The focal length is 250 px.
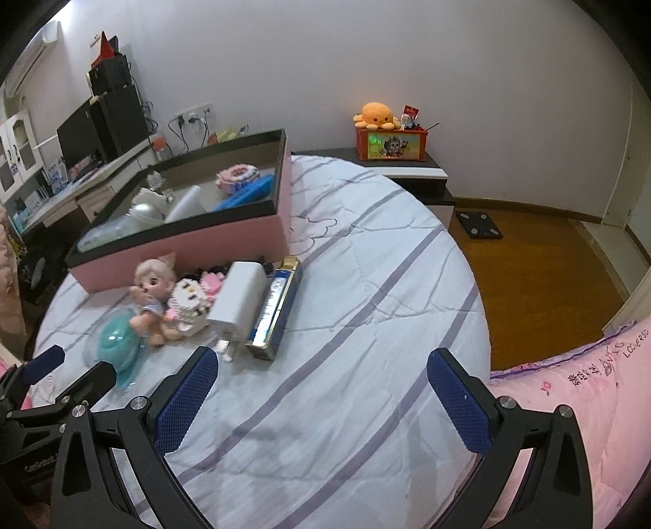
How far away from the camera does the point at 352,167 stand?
1.078 feet

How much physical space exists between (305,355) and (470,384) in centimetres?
10.3

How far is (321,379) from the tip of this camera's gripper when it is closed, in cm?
2.7

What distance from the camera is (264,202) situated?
17.9 centimetres

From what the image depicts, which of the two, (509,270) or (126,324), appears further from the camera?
(509,270)

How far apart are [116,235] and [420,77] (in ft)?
4.577

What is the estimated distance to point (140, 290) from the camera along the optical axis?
0.164 m

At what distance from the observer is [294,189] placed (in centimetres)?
29.6

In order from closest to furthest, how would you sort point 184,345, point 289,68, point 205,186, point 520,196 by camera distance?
point 184,345, point 205,186, point 289,68, point 520,196

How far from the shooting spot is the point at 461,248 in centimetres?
119.2

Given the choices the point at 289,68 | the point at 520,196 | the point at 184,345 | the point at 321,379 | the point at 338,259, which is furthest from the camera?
the point at 520,196

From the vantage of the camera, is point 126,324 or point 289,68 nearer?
point 126,324

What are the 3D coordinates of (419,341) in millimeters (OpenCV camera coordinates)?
(64, 41, 151)

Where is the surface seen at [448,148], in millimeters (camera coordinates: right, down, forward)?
(739, -757, 1171)

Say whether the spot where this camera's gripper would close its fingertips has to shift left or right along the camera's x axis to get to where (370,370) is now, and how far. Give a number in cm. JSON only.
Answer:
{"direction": "right", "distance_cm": 2.9}

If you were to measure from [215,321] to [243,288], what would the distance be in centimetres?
2.8

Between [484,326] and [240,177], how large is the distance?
11.96 inches

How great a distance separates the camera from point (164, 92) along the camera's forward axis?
0.888 meters

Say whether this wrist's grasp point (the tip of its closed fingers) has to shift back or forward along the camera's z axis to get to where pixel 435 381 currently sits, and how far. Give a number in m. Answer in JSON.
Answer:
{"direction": "back", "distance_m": 0.030}

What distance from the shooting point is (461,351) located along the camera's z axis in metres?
0.142

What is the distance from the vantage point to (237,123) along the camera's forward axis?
3.598 ft

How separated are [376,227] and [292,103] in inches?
46.37

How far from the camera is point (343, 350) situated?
154 millimetres

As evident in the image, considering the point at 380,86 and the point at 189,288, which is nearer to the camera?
the point at 189,288

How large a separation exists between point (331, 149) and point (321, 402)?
4.362 feet

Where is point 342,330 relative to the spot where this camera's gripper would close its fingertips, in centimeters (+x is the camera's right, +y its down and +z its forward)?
(1.4, -0.2, 3.5)

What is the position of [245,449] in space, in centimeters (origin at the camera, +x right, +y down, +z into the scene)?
(-4.3, 9.7, 11.5)
